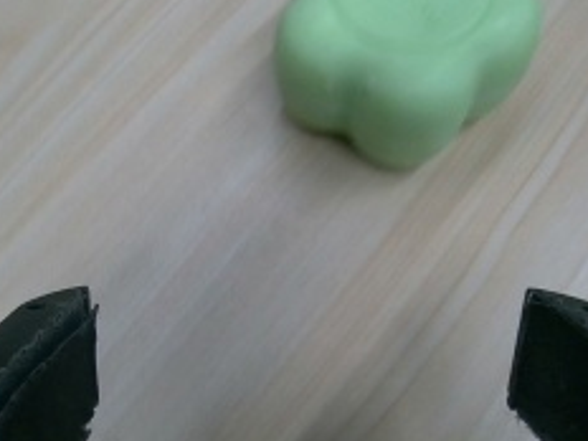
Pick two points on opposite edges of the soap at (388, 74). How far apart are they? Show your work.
Real size: about 6.0 cm
Opposite edges: (277, 74), (523, 74)
Apparent size = 523 - 277 = 246 px
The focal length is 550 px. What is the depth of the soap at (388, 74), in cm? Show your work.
Depth = focal length * real size / apparent size = 550 * 6.0 / 246 = 13.4 cm
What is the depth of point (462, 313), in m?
0.14
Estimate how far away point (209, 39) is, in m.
0.17
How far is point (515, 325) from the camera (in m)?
0.14
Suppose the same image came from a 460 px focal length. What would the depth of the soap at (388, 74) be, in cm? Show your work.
Depth = focal length * real size / apparent size = 460 * 6.0 / 246 = 11.2 cm
